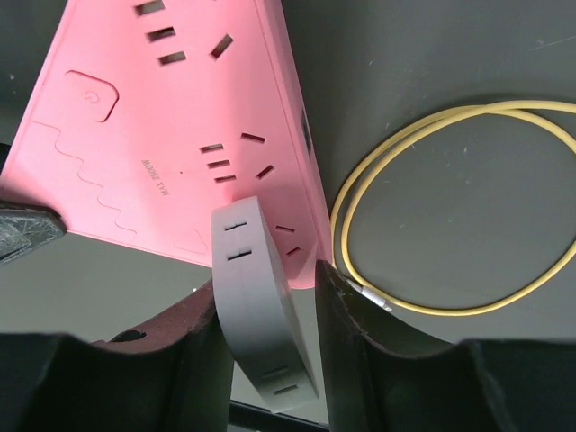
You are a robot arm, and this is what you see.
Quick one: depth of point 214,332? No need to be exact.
4 in.

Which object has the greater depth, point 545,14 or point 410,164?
Point 410,164.

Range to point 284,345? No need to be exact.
4 in.

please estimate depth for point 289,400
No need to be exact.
5 in.

